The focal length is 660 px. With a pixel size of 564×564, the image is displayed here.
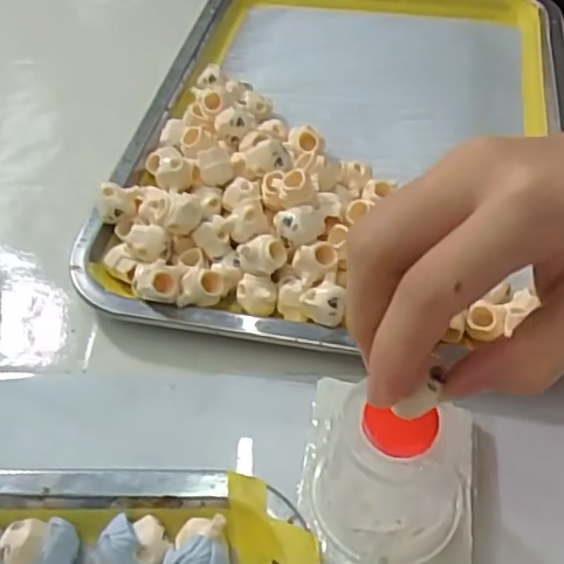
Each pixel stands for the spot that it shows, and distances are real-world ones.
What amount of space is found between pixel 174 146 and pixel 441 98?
0.181 m

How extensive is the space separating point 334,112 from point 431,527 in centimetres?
27.3

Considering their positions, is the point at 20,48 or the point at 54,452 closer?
the point at 54,452

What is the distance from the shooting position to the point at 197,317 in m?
0.318

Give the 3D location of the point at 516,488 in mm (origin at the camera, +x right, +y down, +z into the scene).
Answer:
(95, 84, 270)

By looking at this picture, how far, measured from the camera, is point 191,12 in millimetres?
645

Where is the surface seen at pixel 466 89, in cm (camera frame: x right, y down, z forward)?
(12.6, -13.2, 44.5)

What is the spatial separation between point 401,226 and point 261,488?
0.435ft

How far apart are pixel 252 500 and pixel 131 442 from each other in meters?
0.070

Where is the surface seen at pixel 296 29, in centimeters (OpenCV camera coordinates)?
(1.1, -19.6, 50.6)

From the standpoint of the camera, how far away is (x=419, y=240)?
18.6 cm

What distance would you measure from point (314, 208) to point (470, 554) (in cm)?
16.8

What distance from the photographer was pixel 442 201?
0.184 meters

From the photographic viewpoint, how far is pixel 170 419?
12.12 inches

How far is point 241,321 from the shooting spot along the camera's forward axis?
1.050 feet

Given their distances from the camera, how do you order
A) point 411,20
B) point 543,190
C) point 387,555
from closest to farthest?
point 543,190
point 387,555
point 411,20

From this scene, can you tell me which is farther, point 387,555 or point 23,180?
point 23,180

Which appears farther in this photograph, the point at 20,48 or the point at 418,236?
the point at 20,48

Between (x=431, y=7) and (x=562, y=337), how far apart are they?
1.296 feet

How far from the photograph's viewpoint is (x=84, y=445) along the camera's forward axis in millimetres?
303

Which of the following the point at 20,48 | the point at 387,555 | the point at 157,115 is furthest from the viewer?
the point at 20,48

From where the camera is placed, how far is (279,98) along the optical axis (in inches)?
17.67

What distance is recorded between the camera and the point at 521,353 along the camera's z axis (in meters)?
0.192
